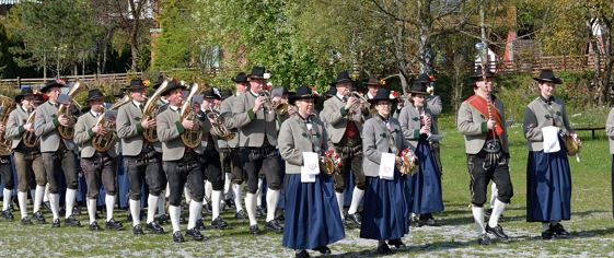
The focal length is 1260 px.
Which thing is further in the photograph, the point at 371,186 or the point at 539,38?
the point at 539,38

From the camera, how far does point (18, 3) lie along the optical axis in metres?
70.3

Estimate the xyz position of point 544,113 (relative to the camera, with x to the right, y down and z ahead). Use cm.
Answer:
(291, -19, 1547)

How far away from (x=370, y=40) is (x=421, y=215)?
80.6 feet

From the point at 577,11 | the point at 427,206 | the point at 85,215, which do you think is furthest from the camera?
the point at 577,11

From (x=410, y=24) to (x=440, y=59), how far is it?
14556 mm

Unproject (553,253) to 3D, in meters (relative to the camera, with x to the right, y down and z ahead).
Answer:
(2.75, 1.39, 14.12)

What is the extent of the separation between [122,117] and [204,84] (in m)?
1.44

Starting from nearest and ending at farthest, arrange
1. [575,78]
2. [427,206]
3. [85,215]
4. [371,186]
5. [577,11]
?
[371,186] → [427,206] → [85,215] → [577,11] → [575,78]

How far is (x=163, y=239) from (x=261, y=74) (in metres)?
2.63

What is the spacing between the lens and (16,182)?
70.5 feet

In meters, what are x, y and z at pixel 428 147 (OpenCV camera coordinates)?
(1.72, 0.26, 17.87)

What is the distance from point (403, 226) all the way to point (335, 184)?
3279mm

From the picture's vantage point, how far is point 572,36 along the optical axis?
131 ft

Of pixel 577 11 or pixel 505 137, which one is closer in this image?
pixel 505 137

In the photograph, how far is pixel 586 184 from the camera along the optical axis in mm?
24810

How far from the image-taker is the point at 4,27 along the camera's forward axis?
221 feet

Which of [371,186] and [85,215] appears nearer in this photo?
[371,186]

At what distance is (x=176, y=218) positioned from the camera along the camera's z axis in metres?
16.2

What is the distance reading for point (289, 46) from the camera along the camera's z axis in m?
52.4

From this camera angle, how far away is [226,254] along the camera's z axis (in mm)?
14863

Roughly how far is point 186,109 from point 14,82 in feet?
158

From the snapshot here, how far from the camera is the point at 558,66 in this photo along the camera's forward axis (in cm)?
5734
